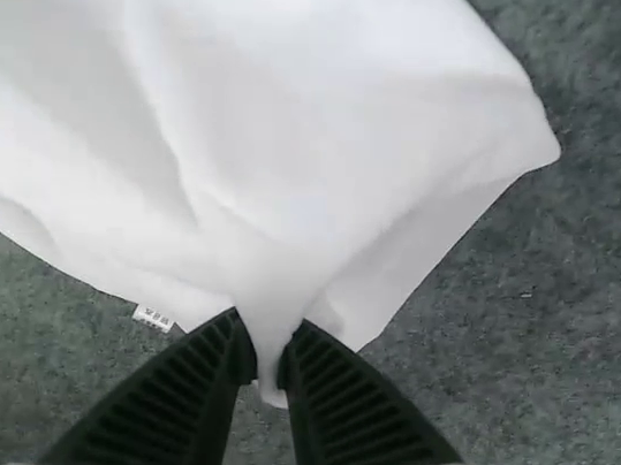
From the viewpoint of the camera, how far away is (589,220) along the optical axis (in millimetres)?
185

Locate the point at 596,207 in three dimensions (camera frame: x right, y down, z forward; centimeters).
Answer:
(9.9, -0.9, 18.3)

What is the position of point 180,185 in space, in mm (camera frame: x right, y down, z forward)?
(-37, -13, 146)

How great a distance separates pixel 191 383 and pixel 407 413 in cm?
4.1

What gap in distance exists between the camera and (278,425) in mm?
210

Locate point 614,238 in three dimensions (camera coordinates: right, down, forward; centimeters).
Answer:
(10.8, 0.2, 18.8)

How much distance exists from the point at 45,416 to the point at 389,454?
6.41 inches

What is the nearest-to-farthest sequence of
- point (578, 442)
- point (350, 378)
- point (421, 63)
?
point (350, 378)
point (421, 63)
point (578, 442)

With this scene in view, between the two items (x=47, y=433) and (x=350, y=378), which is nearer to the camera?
(x=350, y=378)

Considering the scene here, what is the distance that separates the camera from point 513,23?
0.160m

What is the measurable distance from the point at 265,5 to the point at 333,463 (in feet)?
0.370

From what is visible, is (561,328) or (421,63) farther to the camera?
(561,328)

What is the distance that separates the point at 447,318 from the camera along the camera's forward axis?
197 millimetres

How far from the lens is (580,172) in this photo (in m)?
0.178

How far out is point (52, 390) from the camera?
193 millimetres

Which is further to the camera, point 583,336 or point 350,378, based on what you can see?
point 583,336

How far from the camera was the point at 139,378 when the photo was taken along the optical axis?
9.8cm

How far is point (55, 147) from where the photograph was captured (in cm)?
14.3

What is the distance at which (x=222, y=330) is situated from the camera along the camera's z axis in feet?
0.392

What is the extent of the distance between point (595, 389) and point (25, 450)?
0.746 feet

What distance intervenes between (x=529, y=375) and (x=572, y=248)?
0.184ft

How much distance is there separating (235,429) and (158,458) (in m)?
0.135

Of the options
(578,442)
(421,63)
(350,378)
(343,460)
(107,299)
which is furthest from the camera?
(578,442)
